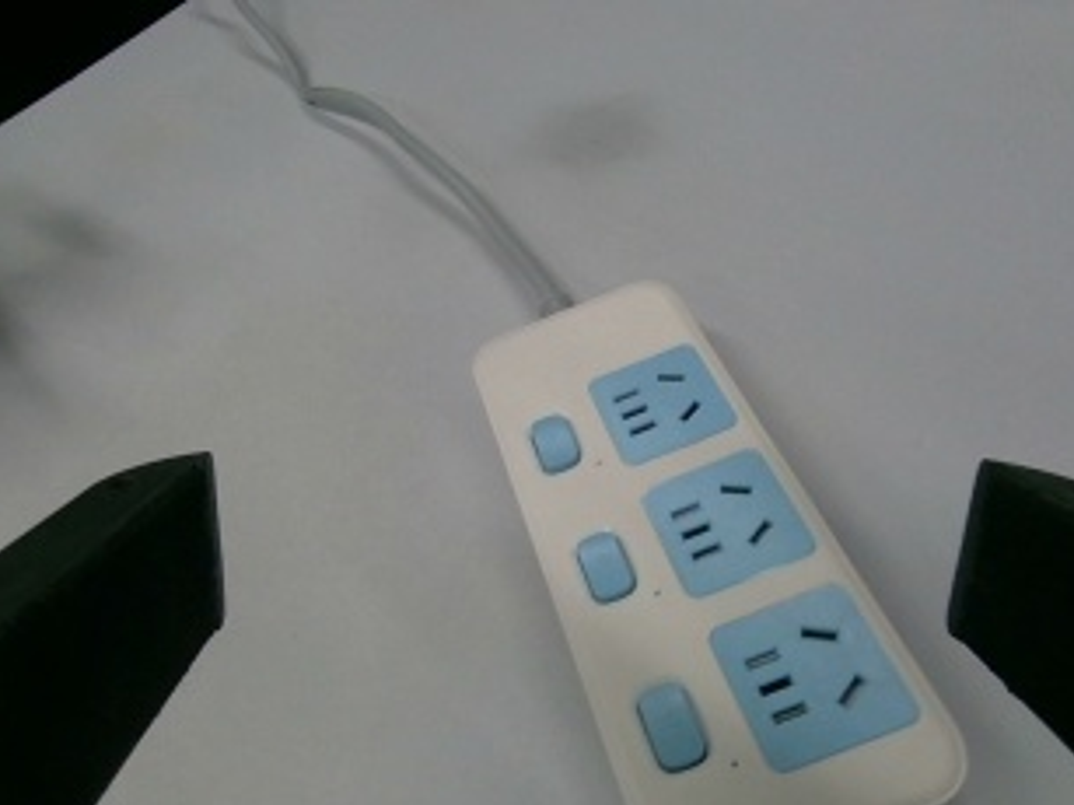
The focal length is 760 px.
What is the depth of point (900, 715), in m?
0.158
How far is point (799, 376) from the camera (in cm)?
24.7
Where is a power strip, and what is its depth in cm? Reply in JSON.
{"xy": [771, 719], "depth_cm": 16.4}
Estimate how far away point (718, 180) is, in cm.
30.8
